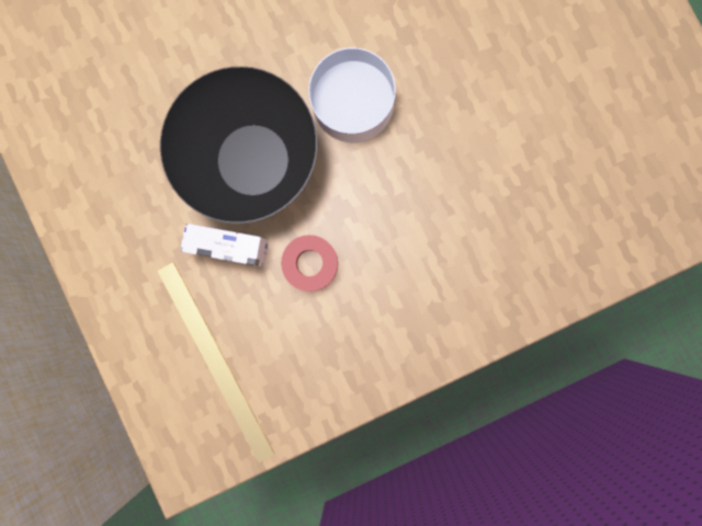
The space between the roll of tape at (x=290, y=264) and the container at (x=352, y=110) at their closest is 122 mm.
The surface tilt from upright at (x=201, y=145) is 36 degrees.
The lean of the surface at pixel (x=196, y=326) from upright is 90 degrees.
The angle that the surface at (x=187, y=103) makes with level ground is 72 degrees.
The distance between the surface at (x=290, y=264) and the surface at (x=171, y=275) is 150 mm.
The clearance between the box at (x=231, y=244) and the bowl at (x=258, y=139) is 16 mm.
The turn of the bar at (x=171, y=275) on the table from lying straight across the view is 61 degrees.
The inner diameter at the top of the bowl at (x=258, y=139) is 171 mm.
